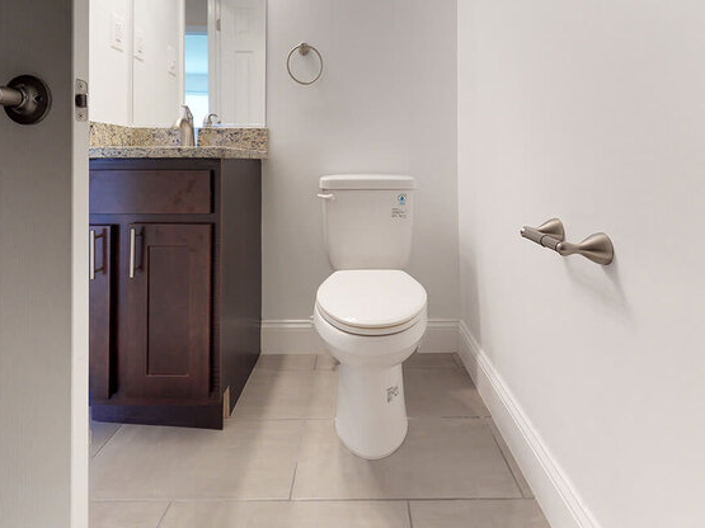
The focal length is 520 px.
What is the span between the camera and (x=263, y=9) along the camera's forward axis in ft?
7.58

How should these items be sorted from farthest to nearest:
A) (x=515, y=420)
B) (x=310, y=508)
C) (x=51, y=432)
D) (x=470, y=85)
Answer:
(x=470, y=85)
(x=515, y=420)
(x=310, y=508)
(x=51, y=432)

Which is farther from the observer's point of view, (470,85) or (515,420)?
(470,85)

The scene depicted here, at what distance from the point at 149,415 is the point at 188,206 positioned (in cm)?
72

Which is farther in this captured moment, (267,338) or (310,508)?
(267,338)

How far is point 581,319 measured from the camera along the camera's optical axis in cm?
107

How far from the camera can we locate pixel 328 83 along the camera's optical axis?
2349 mm

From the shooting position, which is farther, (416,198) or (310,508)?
(416,198)

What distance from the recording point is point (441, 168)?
2.40 metres

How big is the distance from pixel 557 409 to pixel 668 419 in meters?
0.45

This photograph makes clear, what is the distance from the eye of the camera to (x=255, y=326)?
7.52 ft

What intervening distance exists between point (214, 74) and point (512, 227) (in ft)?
4.92

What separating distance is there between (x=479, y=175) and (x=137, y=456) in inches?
59.7

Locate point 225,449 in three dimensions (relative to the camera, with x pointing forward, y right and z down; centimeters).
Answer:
(156, -38, 56)

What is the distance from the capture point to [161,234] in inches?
63.0

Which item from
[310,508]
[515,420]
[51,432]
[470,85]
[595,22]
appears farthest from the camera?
[470,85]

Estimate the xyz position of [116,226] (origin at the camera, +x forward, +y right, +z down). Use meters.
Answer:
(1.59, -0.73, -0.12)

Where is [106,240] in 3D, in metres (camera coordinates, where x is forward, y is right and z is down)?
(1.57, -0.76, -0.07)

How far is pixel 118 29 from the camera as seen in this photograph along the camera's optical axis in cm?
198

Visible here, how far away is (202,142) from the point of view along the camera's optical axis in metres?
2.30

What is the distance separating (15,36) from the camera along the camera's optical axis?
578mm

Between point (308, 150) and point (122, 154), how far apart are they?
966 mm

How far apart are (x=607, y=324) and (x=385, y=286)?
80 centimetres
